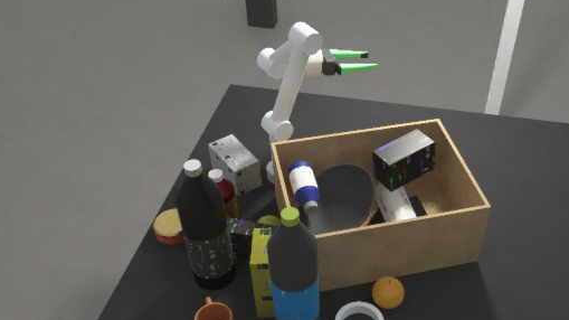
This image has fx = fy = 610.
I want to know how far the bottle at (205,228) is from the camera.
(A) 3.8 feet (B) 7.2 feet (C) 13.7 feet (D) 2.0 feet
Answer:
A
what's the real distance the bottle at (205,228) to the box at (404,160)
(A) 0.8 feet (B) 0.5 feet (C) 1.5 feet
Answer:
C
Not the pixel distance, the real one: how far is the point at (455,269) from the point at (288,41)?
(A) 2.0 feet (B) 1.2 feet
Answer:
A
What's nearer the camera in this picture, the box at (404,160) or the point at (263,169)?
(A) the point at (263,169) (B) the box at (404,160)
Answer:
B
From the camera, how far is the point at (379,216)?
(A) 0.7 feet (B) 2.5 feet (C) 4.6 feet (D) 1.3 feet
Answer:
C
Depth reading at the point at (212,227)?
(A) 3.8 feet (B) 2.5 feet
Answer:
A
